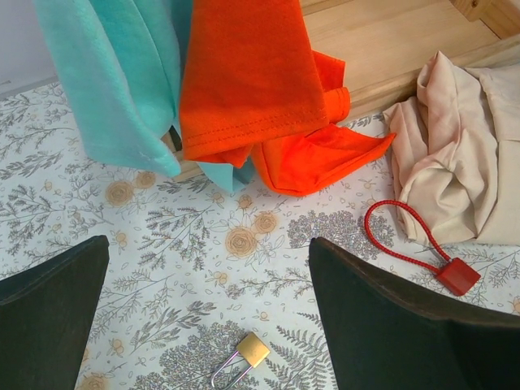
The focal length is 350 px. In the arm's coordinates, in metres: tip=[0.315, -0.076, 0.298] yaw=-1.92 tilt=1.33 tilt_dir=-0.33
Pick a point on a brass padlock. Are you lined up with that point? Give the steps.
Brass padlock: pixel (253, 351)
Spot straight below the gripper: (230, 323)
Error right in the picture ~ 0.025 m
Error up in the picture ~ -0.030 m
Picture right, in the arm's axes = (cos(yaw), sin(yaw)) = (cos(-1.92), sin(-1.92)) = (-0.342, -0.940)
Picture up, in the arm's axes = (-sin(yaw), cos(yaw)) = (0.940, -0.342)
Move = error right * picture right + error up * picture up = 0.025 * (-0.342, -0.940) + (-0.030) * (0.940, -0.342) = (-0.037, -0.013) m
Target = tip + move = (0.315, -0.076) + (-0.037, -0.013) = (0.278, -0.089) m
Distance to move = sqrt((-0.037)**2 + (-0.013)**2) = 0.039 m
Lined up (within 0.02 m)? 0.039 >= 0.02, so no
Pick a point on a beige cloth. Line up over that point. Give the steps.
Beige cloth: pixel (474, 162)
Spot straight below the gripper: (230, 323)
Error right in the picture ~ 0.281 m
Error up in the picture ~ 0.162 m
Picture right, in the arm's axes = (cos(yaw), sin(yaw)) = (cos(-1.92), sin(-1.92)) = (-0.342, -0.940)
Picture up, in the arm's axes = (-sin(yaw), cos(yaw)) = (0.940, -0.342)
Move = error right * picture right + error up * picture up = 0.281 * (-0.342, -0.940) + 0.162 * (0.940, -0.342) = (0.056, -0.320) m
Target = tip + move = (0.315, -0.076) + (0.056, -0.320) = (0.371, -0.396) m
Distance to move = sqrt(0.056**2 + (-0.320)**2) = 0.325 m
Lined up already (within 0.02 m)? 0.325 >= 0.02, so no
